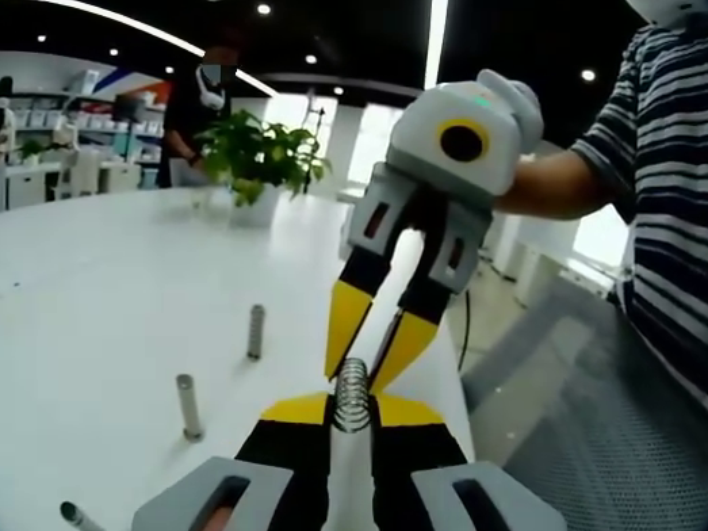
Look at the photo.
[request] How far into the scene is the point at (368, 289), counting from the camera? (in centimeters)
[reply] around 14.4 centimeters
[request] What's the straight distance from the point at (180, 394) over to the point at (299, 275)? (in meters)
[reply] around 0.374 meters
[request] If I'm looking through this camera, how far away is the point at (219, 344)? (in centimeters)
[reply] around 27.0 centimeters
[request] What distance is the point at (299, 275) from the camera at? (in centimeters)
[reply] around 51.0 centimeters
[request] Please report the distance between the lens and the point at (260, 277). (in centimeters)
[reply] around 46.4 centimeters
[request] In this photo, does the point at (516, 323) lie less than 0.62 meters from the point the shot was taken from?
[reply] yes
